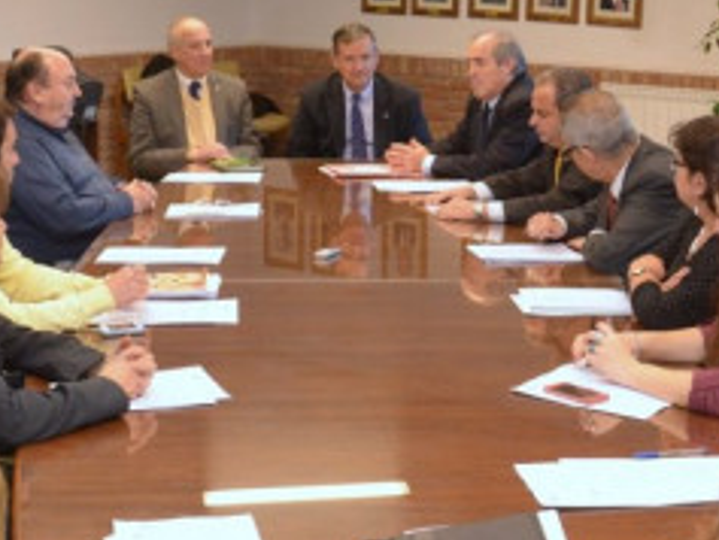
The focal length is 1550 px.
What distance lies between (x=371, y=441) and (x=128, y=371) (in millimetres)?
530

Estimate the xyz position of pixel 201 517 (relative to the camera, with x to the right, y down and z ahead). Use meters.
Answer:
(-0.24, 0.37, 2.35)

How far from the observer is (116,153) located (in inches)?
393

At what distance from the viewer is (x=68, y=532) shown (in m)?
2.29

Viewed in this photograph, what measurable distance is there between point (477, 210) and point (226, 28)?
238 inches

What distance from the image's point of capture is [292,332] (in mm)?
3460

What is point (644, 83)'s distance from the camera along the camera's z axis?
907 cm

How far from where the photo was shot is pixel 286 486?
2472 mm

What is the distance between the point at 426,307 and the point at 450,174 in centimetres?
230

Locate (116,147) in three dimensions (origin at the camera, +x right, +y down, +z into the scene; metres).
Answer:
(-1.57, -0.80, 9.98)

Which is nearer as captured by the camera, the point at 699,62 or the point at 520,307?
the point at 520,307

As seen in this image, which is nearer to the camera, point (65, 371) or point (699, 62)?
point (65, 371)

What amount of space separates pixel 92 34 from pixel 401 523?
7.94m

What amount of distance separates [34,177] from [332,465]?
100 inches

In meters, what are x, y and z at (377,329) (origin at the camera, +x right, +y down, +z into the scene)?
(0.04, 0.13, 3.48)

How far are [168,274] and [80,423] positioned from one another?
4.08ft

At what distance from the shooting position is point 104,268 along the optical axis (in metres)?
4.15

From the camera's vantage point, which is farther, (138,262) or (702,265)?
(138,262)

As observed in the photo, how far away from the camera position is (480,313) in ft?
12.0

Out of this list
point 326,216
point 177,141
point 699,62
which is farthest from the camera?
point 699,62

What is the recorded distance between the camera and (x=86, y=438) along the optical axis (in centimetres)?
273

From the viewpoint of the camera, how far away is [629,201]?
13.9 feet

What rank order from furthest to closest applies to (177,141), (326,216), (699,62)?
(699,62) > (177,141) > (326,216)
